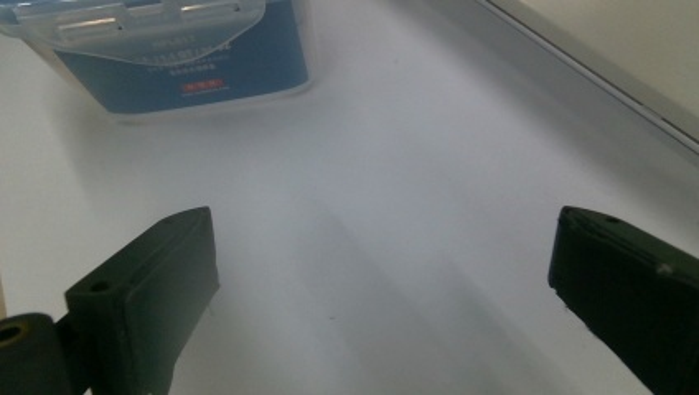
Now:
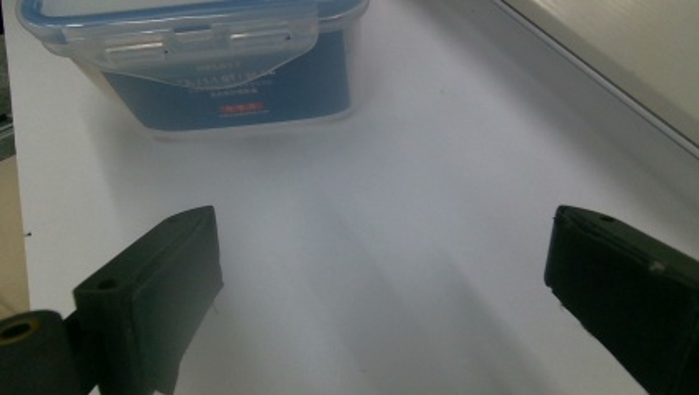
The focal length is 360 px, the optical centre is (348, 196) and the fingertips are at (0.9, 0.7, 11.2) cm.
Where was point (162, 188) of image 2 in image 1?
[135, 179]
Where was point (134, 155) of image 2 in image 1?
[100, 143]
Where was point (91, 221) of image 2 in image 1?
[65, 217]
